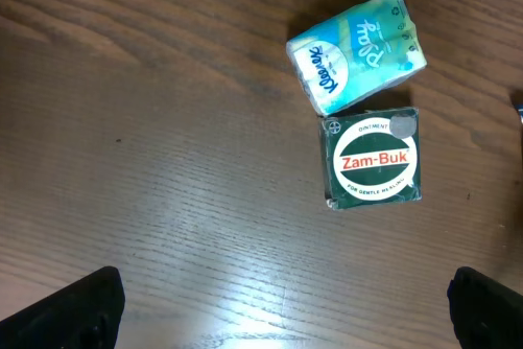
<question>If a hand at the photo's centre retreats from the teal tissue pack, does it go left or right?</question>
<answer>left</answer>
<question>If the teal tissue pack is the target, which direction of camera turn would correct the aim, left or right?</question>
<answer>right</answer>
